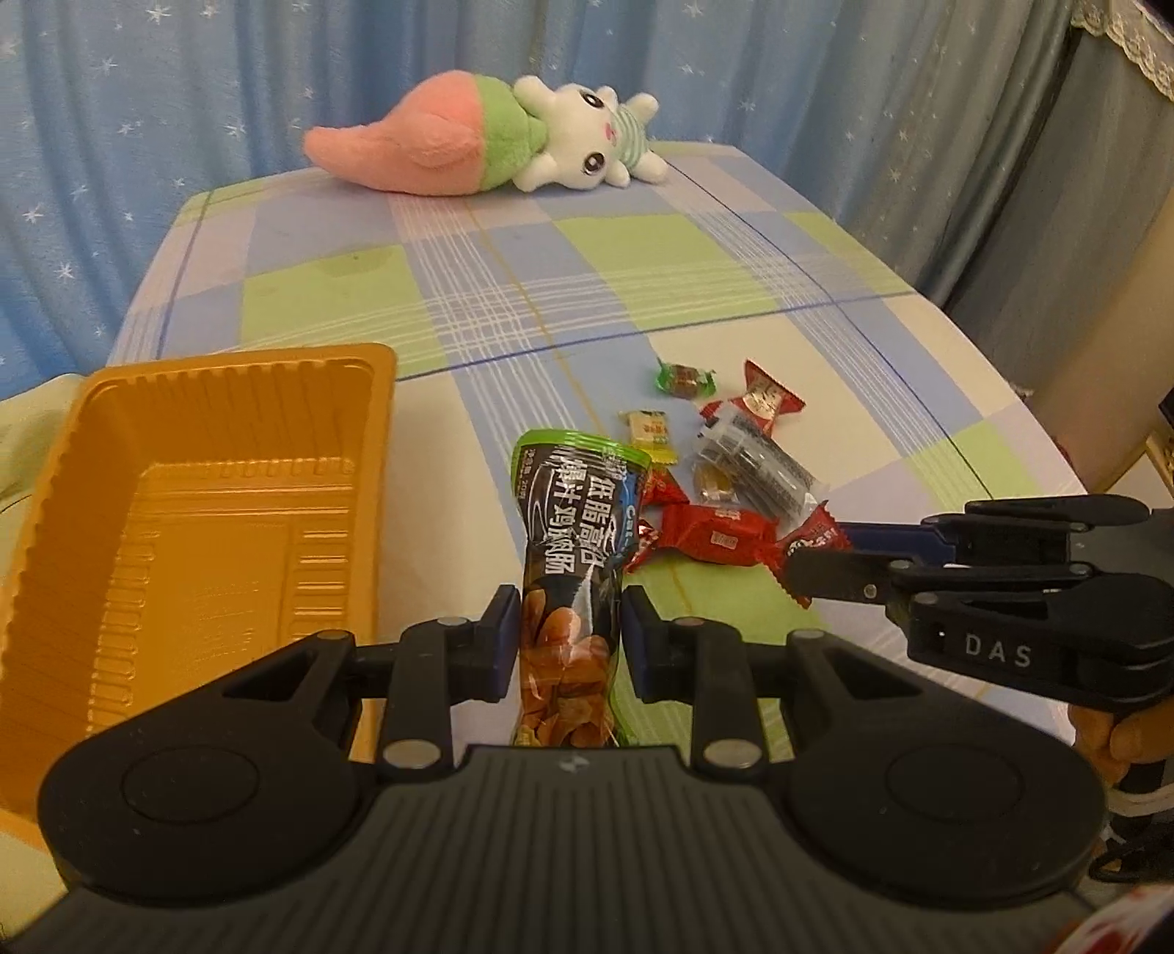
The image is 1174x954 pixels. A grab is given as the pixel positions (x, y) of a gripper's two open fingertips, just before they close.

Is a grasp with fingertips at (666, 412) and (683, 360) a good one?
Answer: Yes

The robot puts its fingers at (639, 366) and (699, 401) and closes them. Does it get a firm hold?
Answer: No

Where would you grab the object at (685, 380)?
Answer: [[630, 384], [728, 382]]

